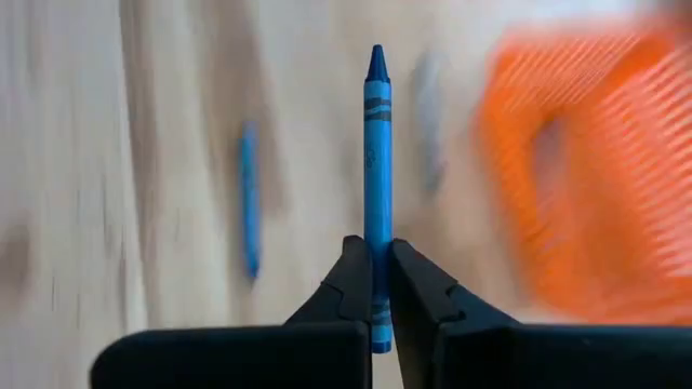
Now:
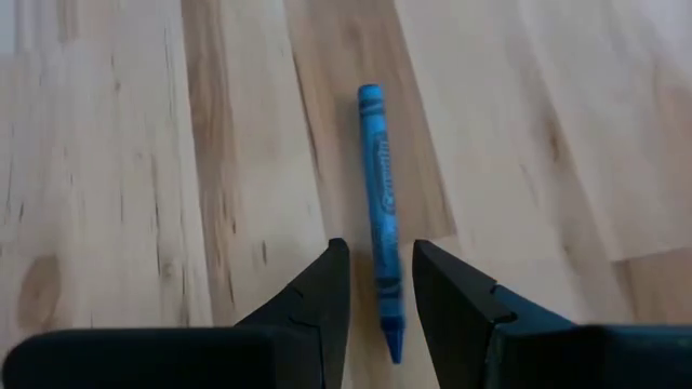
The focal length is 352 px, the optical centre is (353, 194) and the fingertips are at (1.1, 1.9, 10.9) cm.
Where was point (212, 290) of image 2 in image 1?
[142, 261]
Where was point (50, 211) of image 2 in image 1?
[21, 202]
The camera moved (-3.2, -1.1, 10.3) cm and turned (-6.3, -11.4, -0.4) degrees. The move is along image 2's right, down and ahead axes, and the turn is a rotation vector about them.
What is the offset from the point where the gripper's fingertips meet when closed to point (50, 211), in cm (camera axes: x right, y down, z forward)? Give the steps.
Match in image 1: (21, 202)
Lens distortion: small
With the camera's turn undone = (21, 202) rotated by (6.3, 11.4, 0.4) degrees = (133, 163)
Shift in x = 133 − 50 = 83 px
Pixels from centre = 133 − 353 = -220 px
Depth = (focal length × move right − pixels from centre × move ahead) ÷ shift = (352 × (-3.2) − (-220) × 10.3) ÷ 83 = (-1126.4 − (-2266)) ÷ 83 = 1139.6 ÷ 83 = 13.7 cm
Right of the camera ≈ -12.0 cm
Down from the camera ≈ 0.7 cm
From the fingertips = (right, down, depth) − fingertips = (-12.0, 0.7, 13.7) − (1.1, 1.9, 10.9) = (-13.1, -1.2, 2.8) cm
Would closing now pinch that exact spot? no
